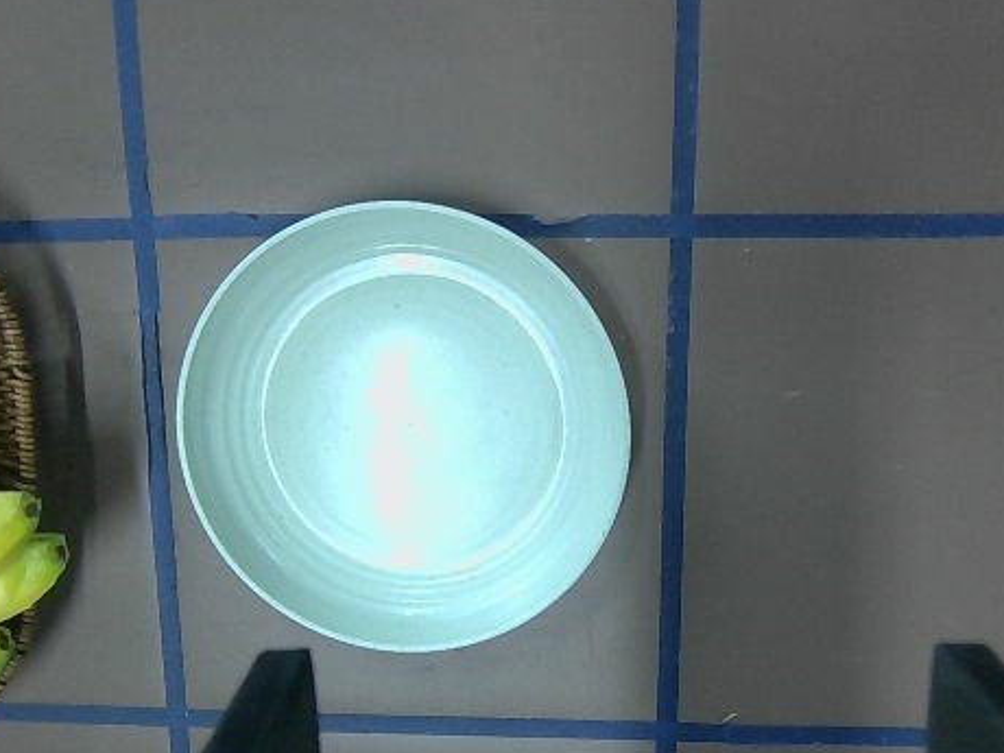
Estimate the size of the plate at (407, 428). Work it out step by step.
Real span ≈ 19.5 cm
Opposite edges: (177, 425), (629, 425)
Span in pixels = 629 − 177 = 452 px
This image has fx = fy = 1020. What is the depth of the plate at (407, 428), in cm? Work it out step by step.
Distance = focal length × real span / span in pixels = 1020 × 19.5 / 452 = 44.0 cm
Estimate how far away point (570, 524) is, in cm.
45.1
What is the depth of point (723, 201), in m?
0.434
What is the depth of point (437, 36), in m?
0.428
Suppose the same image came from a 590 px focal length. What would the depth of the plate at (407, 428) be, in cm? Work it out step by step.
Distance = focal length × real span / span in pixels = 590 × 19.5 / 452 = 25.5 cm
